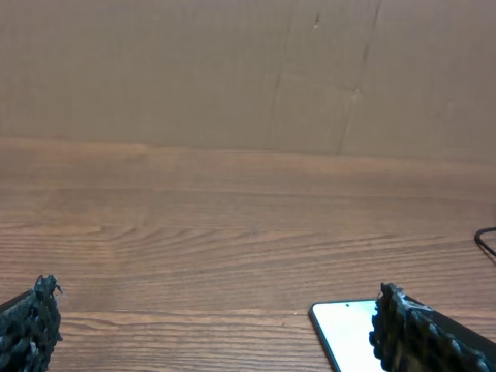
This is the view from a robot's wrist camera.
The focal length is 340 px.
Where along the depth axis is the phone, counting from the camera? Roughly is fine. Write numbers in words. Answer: Two hundred ninety-nine millimetres
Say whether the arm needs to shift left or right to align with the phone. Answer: Right
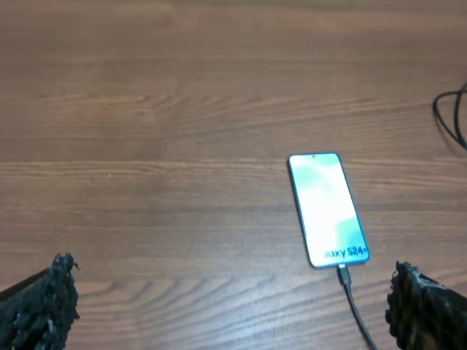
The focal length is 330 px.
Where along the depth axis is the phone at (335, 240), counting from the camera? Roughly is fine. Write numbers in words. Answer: Four hundred fourteen millimetres
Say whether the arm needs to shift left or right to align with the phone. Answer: Right
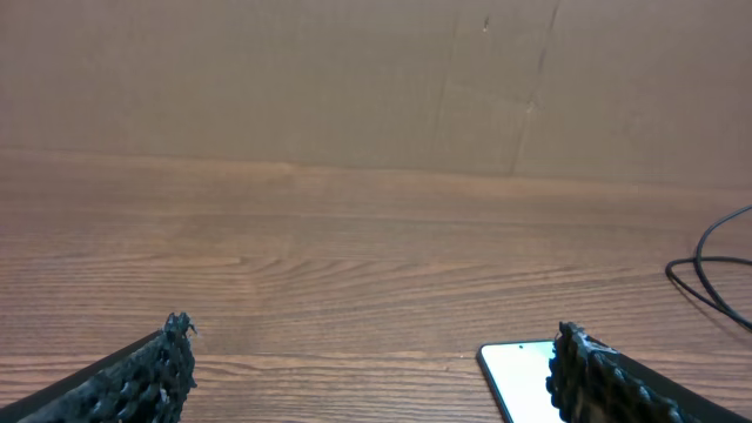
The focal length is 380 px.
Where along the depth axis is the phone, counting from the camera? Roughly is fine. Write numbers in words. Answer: Two hundred ninety-nine millimetres
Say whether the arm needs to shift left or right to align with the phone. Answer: Right
